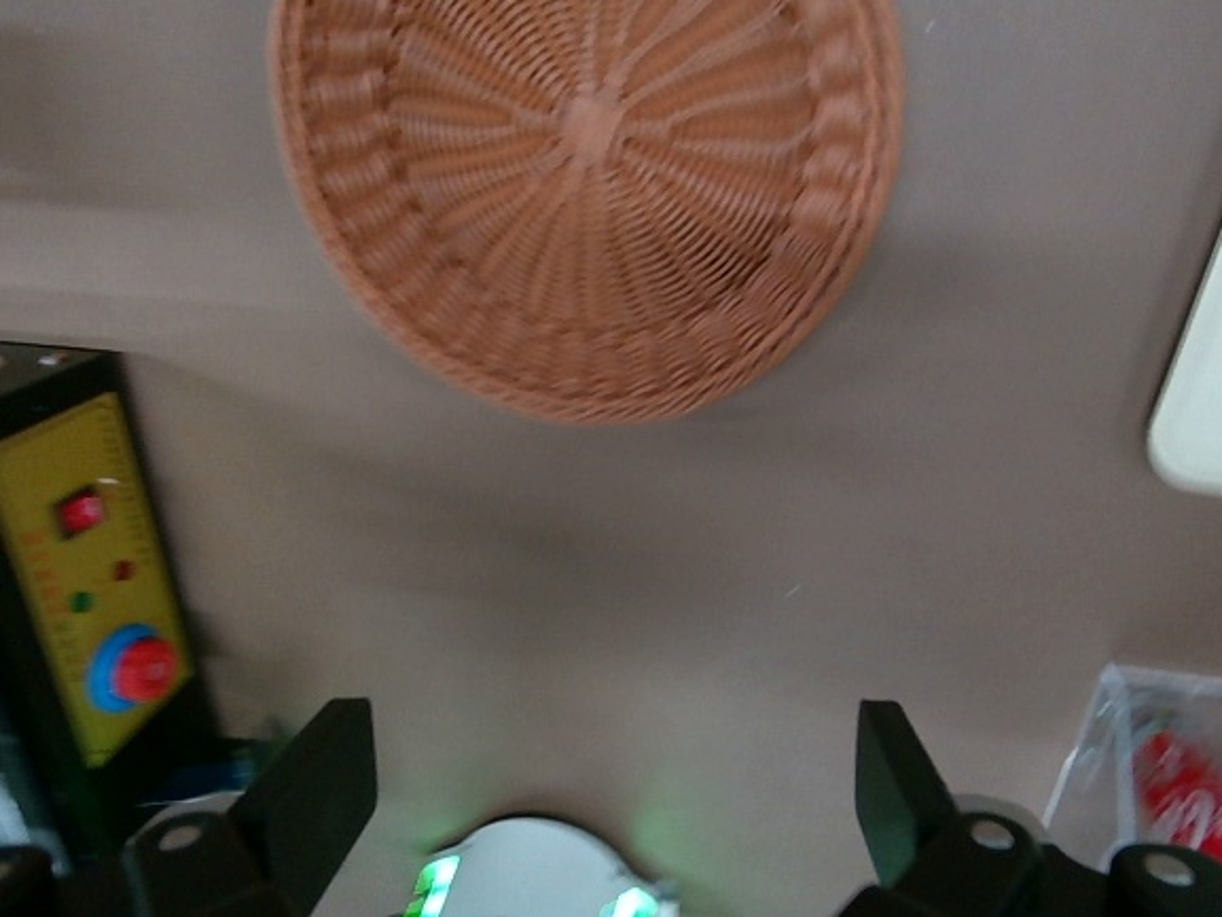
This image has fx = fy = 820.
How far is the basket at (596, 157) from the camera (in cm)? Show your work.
Real size ≈ 28.8 cm
Edge pixels: (293, 175), (892, 175)
Apparent size = 892 - 293 = 599 px
Distance from the camera = focal length · real size / apparent size = 820 · 28.8 / 599 = 39.4 cm
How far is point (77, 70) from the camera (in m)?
0.451
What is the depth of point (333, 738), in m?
0.132
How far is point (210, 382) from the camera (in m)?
0.524
